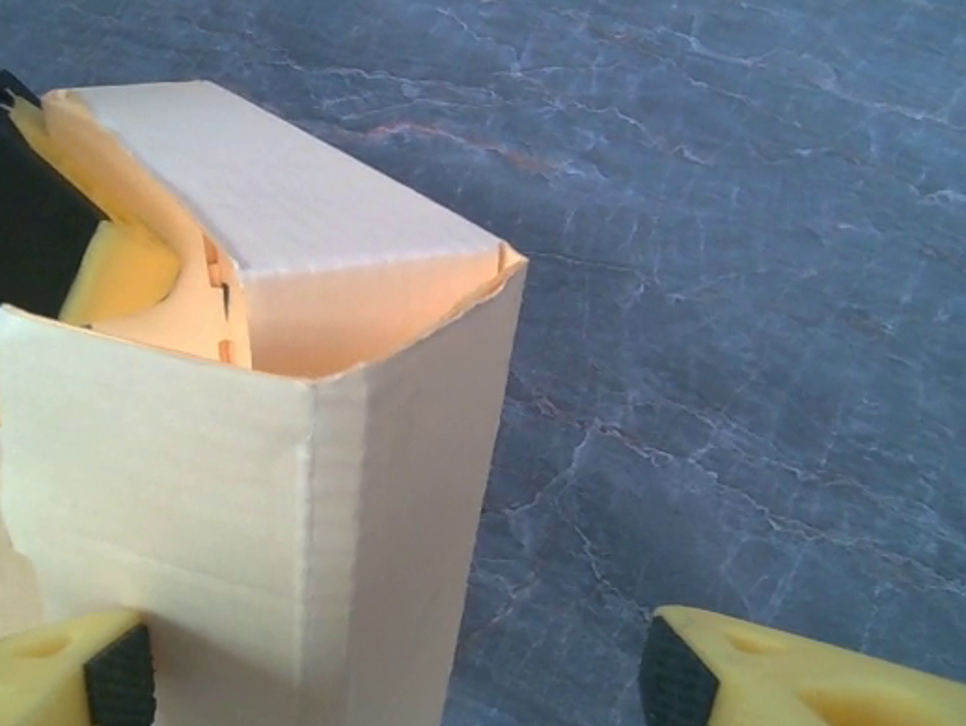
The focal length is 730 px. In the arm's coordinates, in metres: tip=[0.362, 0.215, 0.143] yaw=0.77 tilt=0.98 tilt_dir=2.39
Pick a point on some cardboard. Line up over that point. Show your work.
Cardboard: pixel (247, 465)
Where the gripper would land: (430, 722)
Error right in the image: about -0.015 m
Error up in the image: about 0.015 m
Image right, in the arm's axes = (cos(yaw), sin(yaw)) = (cos(0.77), sin(0.77)) = (0.718, 0.696)
Image up, in the arm's axes = (-sin(yaw), cos(yaw)) = (-0.696, 0.718)
Move = error right * image right + error up * image up = -0.015 * (0.718, 0.696) + 0.015 * (-0.696, 0.718) = (-0.021, 0.000) m
Target = tip + move = (0.362, 0.215) + (-0.021, 0.000) = (0.341, 0.215) m
Length of the move = sqrt((-0.021)^2 + 0.000^2) = 0.021 m
Already lined up (within 0.02 m)? 0.021 >= 0.02, so no
